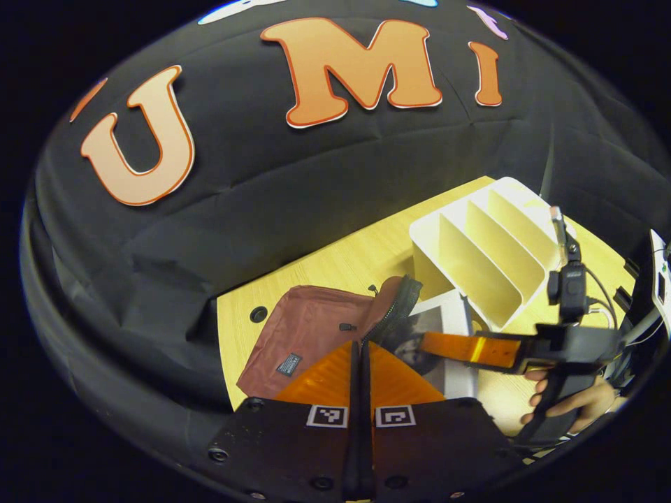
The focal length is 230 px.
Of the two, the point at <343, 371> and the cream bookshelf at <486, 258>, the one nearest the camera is the point at <343, 371>.
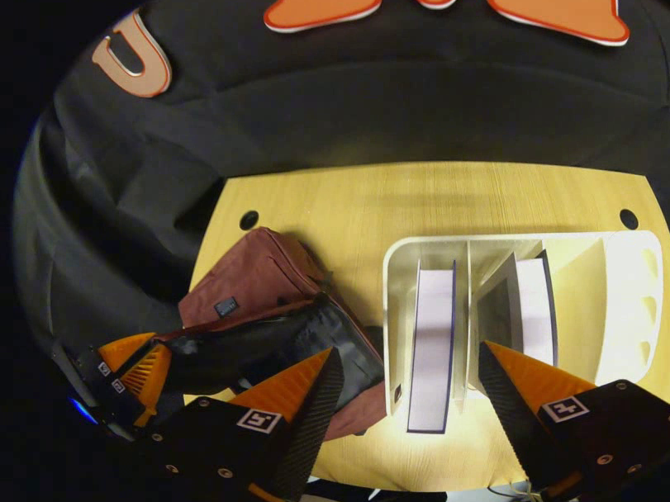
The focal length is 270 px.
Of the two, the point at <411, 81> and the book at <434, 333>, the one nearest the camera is the book at <434, 333>.
